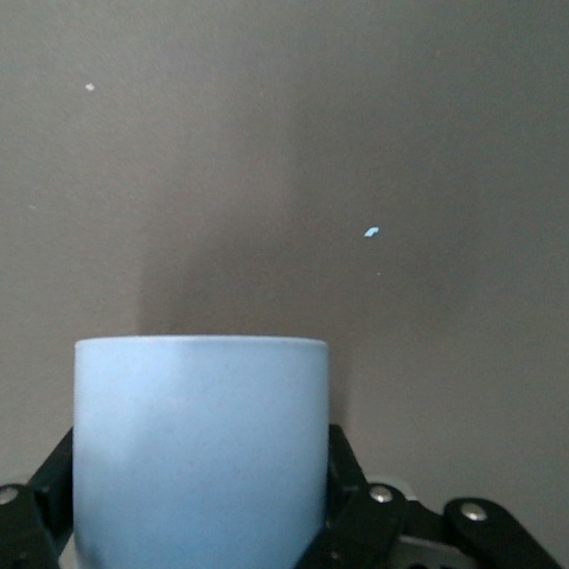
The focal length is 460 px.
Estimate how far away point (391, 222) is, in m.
0.230
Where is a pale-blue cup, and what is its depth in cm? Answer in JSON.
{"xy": [199, 443], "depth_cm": 9.6}
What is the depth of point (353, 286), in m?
0.228
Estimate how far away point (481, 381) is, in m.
0.228
